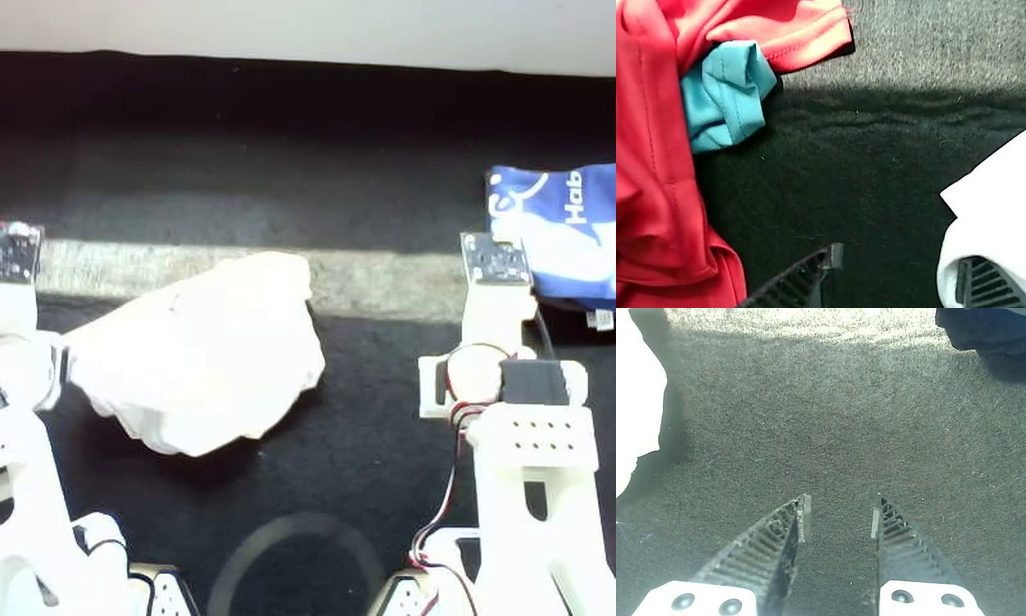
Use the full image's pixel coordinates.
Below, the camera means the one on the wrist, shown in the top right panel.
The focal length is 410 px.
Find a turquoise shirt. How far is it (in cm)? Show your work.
Position in the image: (729, 92)
Opposite edges: (720, 43), (739, 142)
Apparent span = sqrt((739 - 720)^2 + (142 - 43)^2) = 101 px
Actual span: about 4.9 cm
Depth = focal length * actual span / apparent span = 410 * 4.9 / 101 = 19.9 cm
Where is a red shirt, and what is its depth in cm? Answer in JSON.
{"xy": [633, 201], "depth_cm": 16.0}
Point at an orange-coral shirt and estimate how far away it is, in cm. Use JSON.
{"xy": [747, 15], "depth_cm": 20.8}
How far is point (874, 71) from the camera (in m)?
0.207
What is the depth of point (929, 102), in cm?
19.9
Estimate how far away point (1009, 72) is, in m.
0.191
